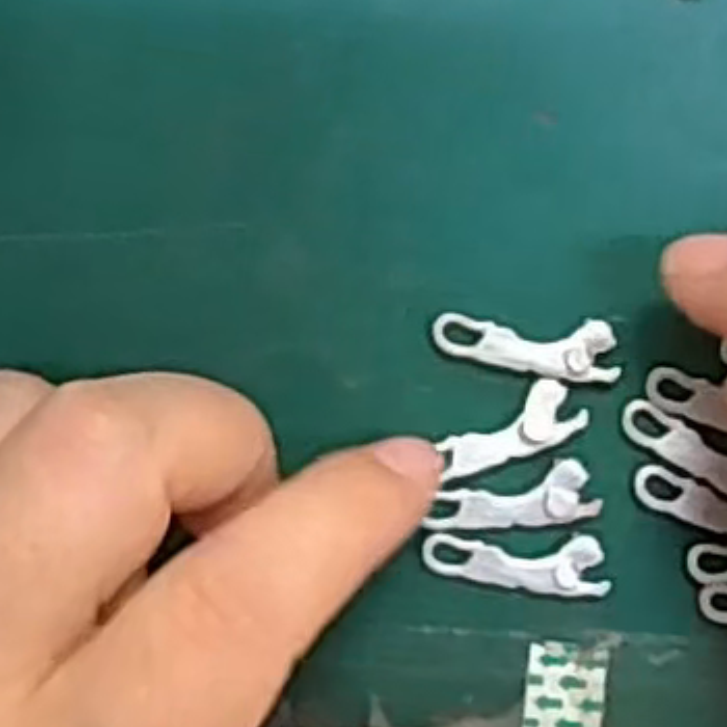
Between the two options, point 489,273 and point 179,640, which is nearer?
point 179,640

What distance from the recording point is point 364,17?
0.661 feet

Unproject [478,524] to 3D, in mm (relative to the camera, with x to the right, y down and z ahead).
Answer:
(18, 25, 211)

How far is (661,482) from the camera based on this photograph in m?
0.211

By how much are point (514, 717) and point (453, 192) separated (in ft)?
0.278

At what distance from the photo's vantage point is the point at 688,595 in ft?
0.700

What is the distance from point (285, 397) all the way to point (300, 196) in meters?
0.032

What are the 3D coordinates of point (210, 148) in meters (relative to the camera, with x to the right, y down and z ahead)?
(-0.024, -0.033, 0.207)

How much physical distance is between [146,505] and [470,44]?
86 millimetres

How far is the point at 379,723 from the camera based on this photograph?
0.719 ft

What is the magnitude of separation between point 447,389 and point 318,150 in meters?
0.042

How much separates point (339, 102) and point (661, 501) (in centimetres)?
8.0

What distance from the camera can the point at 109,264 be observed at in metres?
0.210

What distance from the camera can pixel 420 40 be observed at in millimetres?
203

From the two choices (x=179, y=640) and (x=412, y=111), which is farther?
(x=412, y=111)

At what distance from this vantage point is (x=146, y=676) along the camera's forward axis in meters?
0.166

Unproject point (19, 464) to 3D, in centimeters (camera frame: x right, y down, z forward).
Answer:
(-4.3, 1.2, 16.9)

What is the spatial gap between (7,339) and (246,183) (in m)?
0.045

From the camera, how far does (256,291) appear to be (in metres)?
0.209

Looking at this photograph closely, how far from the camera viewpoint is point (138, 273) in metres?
0.210

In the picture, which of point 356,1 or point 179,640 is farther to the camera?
point 356,1
